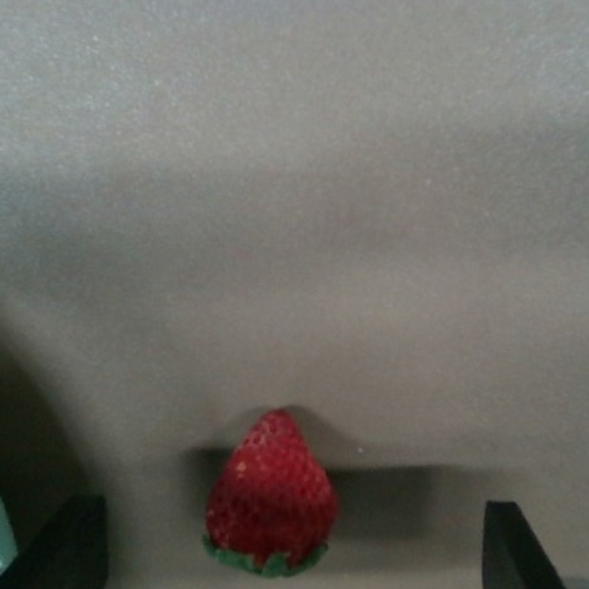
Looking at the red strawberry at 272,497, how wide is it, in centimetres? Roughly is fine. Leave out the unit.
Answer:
3
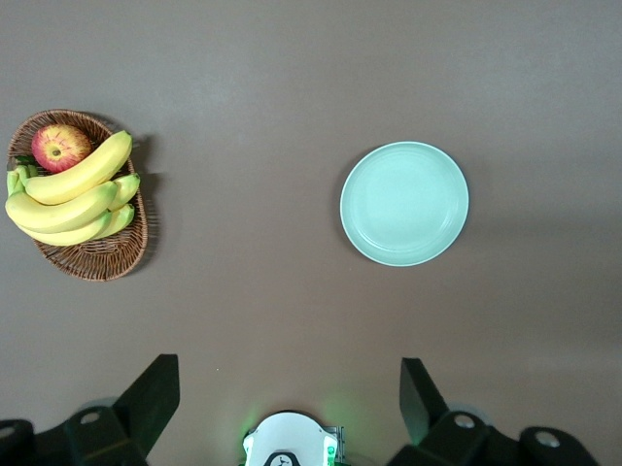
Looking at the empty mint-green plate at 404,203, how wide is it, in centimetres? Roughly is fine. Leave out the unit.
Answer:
20
